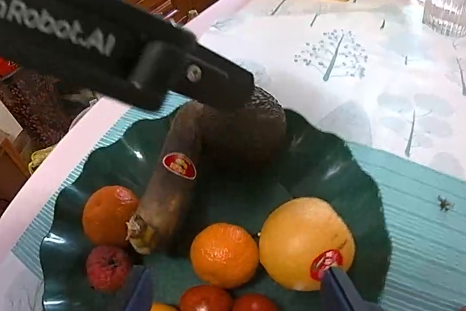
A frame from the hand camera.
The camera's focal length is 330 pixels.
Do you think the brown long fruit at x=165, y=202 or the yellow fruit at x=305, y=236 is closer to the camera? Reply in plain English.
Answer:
The nearer one is the yellow fruit.
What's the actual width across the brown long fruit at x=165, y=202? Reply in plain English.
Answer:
Roughly 2.9 cm.
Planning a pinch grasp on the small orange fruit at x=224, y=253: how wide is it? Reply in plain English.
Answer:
Something like 3.9 cm.
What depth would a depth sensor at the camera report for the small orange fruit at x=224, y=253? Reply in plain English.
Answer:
17.7 cm or so.
